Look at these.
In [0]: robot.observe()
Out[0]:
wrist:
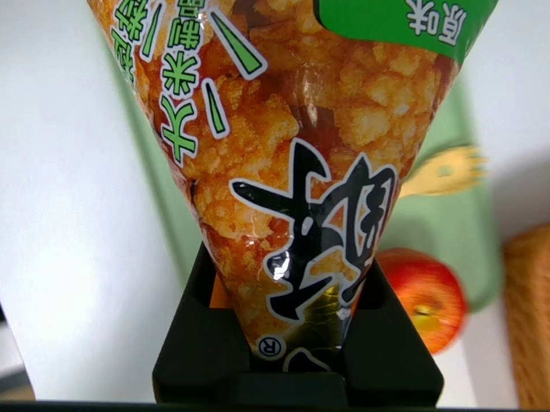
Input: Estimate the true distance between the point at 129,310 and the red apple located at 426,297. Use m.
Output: 0.230 metres
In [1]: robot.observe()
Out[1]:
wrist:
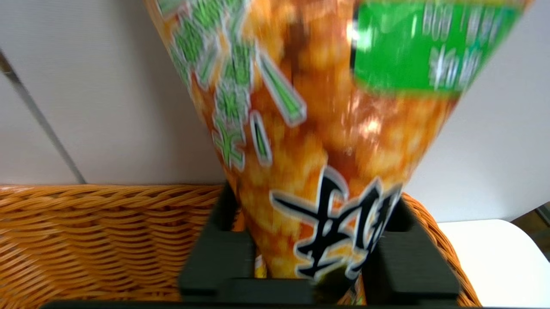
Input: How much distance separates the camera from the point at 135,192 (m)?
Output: 0.162 metres
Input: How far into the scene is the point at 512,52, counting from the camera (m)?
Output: 0.142 metres
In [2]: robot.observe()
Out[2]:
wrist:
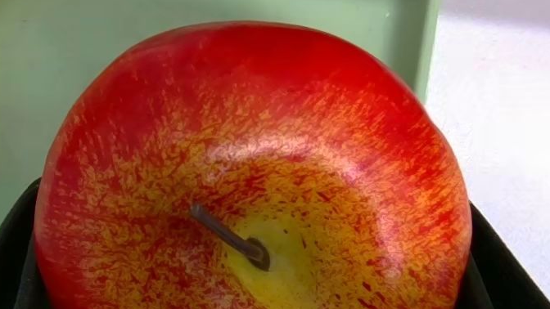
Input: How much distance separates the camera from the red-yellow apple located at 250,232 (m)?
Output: 0.082 metres
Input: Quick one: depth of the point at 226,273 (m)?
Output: 0.082 metres
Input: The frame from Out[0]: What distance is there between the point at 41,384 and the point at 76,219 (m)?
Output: 0.137 metres
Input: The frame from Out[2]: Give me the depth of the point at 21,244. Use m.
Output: 0.099 metres
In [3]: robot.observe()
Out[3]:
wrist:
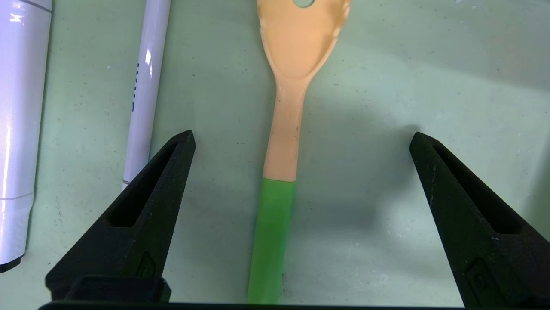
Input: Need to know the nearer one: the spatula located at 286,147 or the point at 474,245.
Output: the point at 474,245
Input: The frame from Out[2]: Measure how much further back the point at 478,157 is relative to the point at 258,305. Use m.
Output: 0.081 metres
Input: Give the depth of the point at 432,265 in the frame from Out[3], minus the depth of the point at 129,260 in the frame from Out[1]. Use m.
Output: -0.065 metres
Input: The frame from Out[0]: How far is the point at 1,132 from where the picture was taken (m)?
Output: 0.270 metres
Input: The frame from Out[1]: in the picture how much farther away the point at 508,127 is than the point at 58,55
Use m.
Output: 0.084 metres
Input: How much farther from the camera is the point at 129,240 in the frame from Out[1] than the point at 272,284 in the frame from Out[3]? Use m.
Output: 0.055 metres
